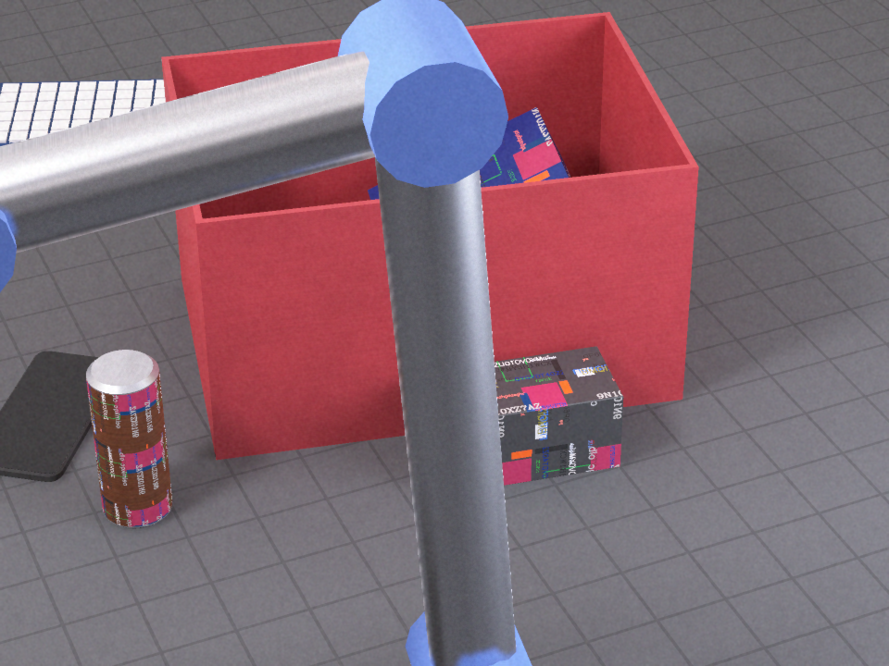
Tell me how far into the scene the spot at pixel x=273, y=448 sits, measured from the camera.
1.75 meters

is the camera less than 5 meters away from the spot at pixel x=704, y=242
yes

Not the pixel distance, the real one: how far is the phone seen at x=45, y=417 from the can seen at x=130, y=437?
0.18 meters

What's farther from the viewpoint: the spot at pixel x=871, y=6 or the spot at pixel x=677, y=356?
the spot at pixel x=871, y=6

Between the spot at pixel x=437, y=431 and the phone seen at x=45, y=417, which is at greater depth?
the phone seen at x=45, y=417

